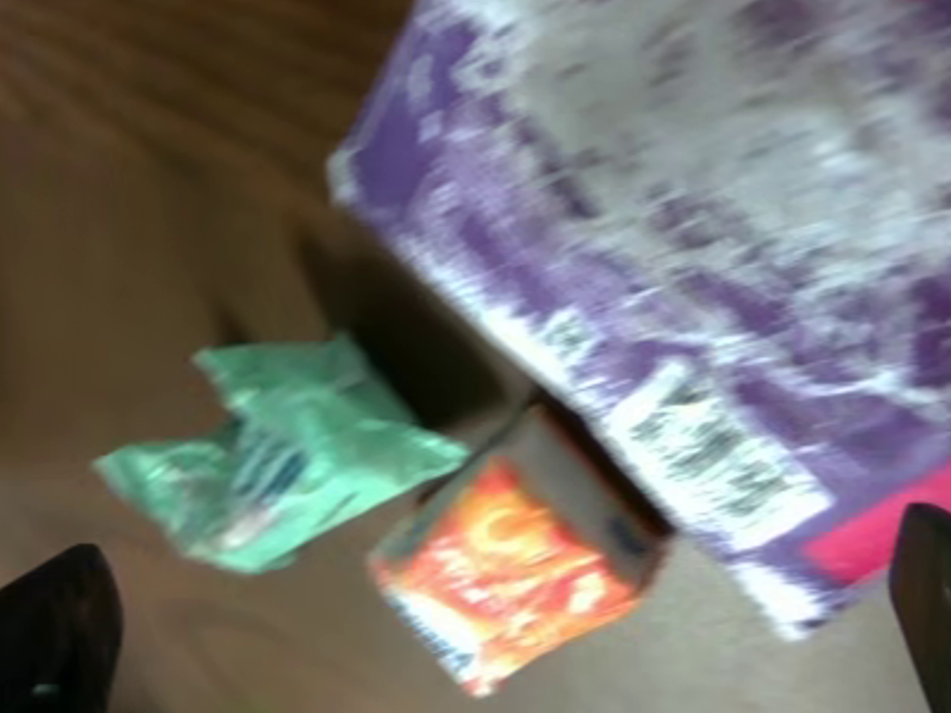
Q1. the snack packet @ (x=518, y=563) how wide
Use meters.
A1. 0.049 meters

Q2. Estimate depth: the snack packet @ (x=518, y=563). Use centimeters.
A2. 19.1 centimeters

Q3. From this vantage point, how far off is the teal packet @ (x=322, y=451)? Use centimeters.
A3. 21.0 centimeters

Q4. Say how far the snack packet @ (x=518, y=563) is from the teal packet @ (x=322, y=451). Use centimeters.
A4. 6.1 centimeters

